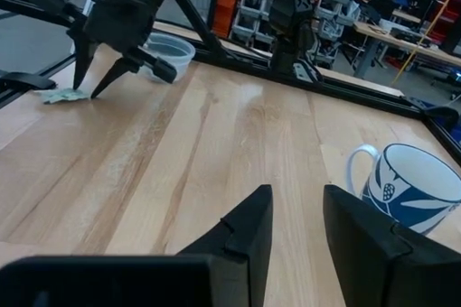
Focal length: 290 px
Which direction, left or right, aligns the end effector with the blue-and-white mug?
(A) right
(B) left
(A)
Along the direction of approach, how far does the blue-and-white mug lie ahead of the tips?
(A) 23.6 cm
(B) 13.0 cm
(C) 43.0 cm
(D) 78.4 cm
(B)
